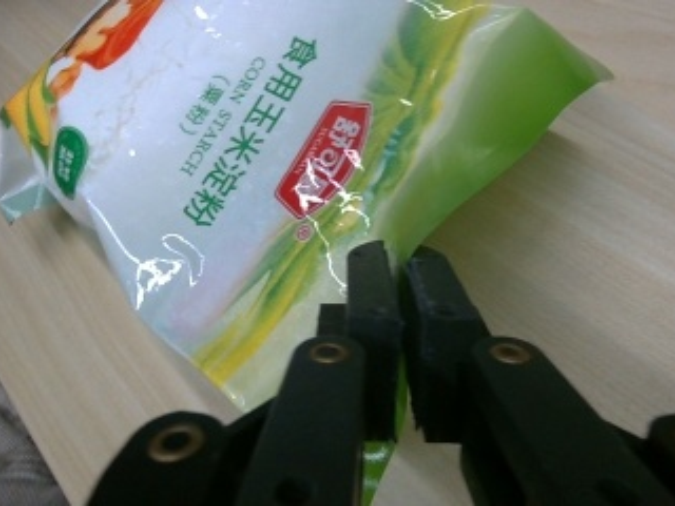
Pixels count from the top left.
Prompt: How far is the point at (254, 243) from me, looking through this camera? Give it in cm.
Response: Roughly 13.6 cm.

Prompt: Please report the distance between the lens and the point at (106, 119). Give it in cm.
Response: Roughly 15.8 cm.

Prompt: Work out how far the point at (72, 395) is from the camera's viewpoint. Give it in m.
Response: Roughly 0.189 m.

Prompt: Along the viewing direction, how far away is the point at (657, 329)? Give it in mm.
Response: Roughly 130 mm.

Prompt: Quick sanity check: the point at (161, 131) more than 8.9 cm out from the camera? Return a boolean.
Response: True

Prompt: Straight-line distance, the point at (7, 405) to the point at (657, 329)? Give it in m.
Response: Roughly 0.291 m.

